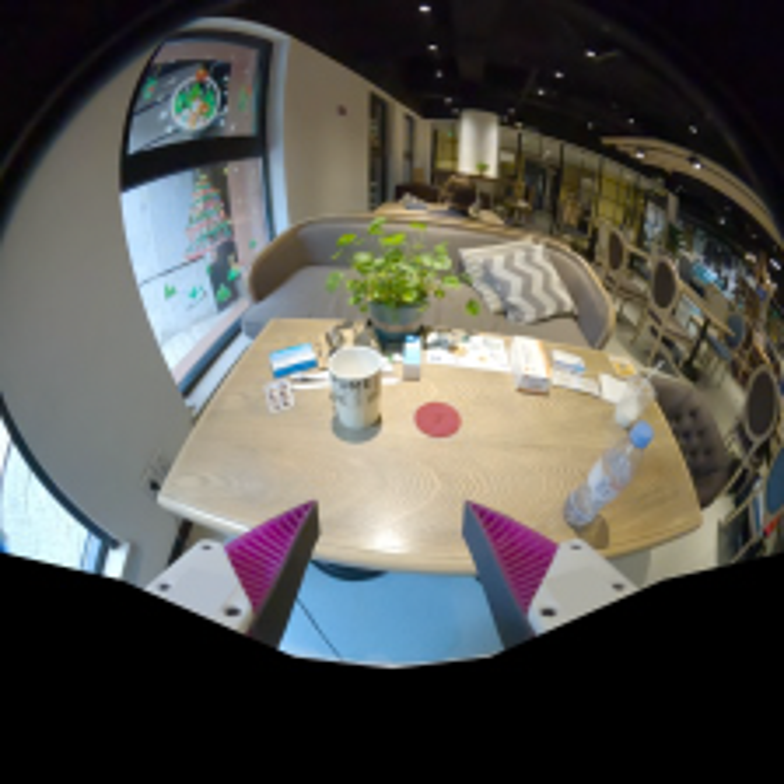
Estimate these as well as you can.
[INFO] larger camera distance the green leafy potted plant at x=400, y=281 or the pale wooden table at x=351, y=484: green leafy potted plant
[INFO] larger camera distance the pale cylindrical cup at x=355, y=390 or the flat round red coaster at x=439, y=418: flat round red coaster
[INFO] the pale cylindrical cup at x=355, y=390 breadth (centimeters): 8.1
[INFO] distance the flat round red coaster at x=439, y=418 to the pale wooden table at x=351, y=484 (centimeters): 21.6
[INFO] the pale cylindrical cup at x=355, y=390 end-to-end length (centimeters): 15.1
